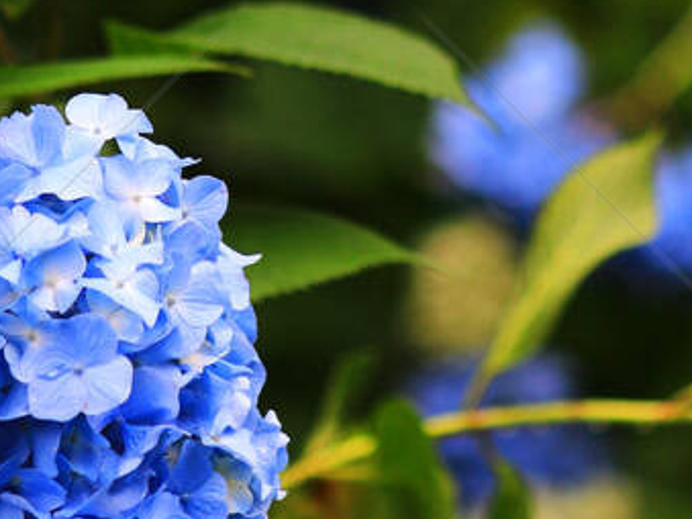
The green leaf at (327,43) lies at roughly 1026 mm from the camera.
